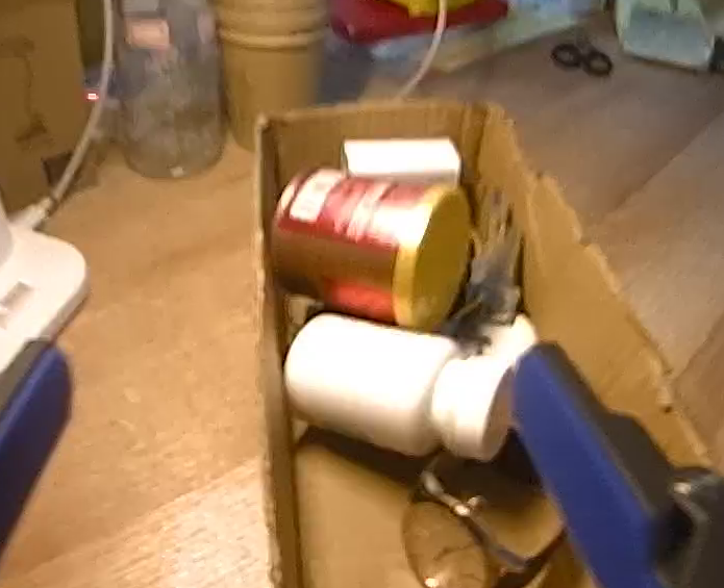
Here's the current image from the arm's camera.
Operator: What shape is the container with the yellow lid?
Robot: It is a cylinder.
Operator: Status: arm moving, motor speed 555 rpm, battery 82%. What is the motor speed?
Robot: 555 rpm
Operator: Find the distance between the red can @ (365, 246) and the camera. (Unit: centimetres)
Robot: 22.4
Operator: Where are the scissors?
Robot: The scissors are on the table.
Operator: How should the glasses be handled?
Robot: Gently, without pressing the lenses.
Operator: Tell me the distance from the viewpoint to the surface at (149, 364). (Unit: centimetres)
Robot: 26.9
